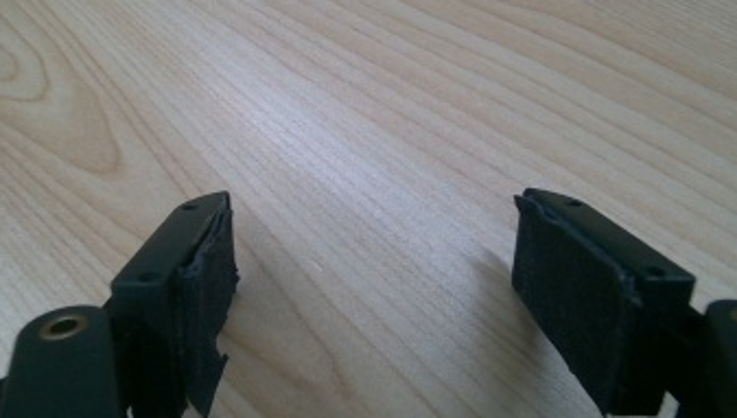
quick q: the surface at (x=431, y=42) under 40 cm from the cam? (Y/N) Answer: Y
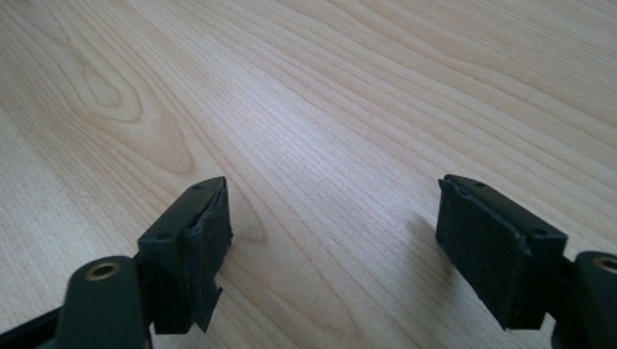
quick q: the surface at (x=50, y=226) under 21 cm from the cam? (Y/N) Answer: Y
